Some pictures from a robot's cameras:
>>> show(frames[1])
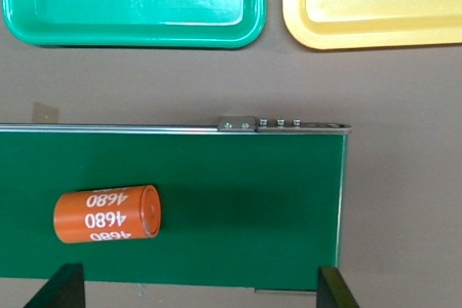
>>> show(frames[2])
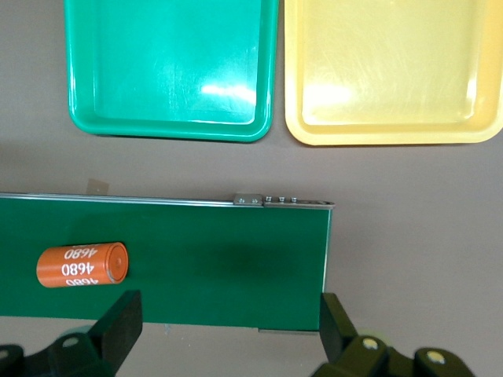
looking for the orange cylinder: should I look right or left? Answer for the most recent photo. left
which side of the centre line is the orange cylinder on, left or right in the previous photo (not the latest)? left
